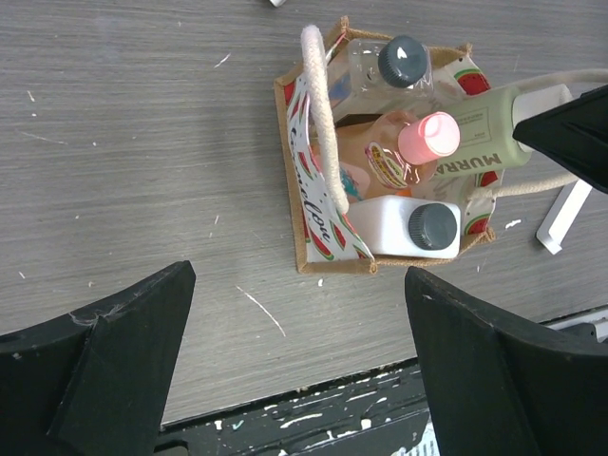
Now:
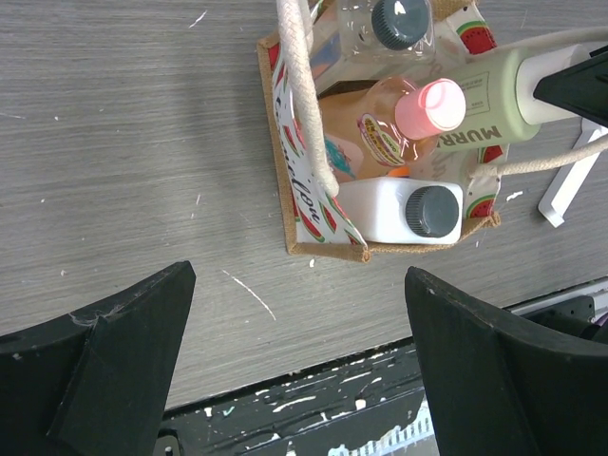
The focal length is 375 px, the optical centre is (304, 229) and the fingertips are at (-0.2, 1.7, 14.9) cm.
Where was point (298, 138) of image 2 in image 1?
[313, 162]
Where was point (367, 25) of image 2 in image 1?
[374, 67]
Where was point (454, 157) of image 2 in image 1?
[454, 183]
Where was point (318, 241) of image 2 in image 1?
[327, 260]
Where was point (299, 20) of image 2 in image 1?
[320, 61]
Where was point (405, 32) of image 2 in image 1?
[406, 73]
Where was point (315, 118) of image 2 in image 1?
[332, 139]
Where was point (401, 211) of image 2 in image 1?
[404, 225]
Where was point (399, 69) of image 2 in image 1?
[402, 105]
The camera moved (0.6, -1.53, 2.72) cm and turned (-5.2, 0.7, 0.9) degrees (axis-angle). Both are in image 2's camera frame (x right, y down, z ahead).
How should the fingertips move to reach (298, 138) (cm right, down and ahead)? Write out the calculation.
Match in image 1: (313, 162)
Lens distortion: small
With the camera's turn undone = (313, 162) rotated by (5.2, -0.7, -0.9) degrees = (307, 126)
Shift in y = 126 - 138 = -12 px
Pixels from centre = 126 - 229 = -103 px
Depth = (focal length * move down - pixels from centre * move ahead) / shift = (375 * (-1.53) - (-103) * 2.72) / (-12) = (-573.75 - (-280.16)) / (-12) = -293.59 / (-12) = 24.5 cm
Right of the camera = (x - centre x) * depth / focal length = (298 - 304) * 24.5 / 375 = -0.4 cm
Down from the camera = (y - centre y) * depth / focal length = (138 - 229) * 24.5 / 375 = -5.9 cm
From the fingertips = (right, down, depth) - fingertips = (-0.4, -5.9, 24.5) - (-0.2, 1.7, 14.9) = (-0.2, -7.6, 9.6) cm
Between the fingers? no
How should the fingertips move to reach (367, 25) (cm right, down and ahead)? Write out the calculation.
Match in image 1: (374, 67)
Lens distortion: small
With the camera's turn undone = (374, 67) rotated by (5.2, -0.7, -0.9) degrees = (369, 24)
Shift in x = 369 - 367 = 2 px, too small to triangulate
Depth: about 23.7 cm
Right of the camera: about 4.0 cm
Down from the camera: about -13.1 cm
From the fingertips = (right, down, depth) - fingertips = (4.0, -13.1, 23.7) - (-0.2, 1.7, 14.9) = (4.2, -14.8, 8.8) cm
Between the fingers? no
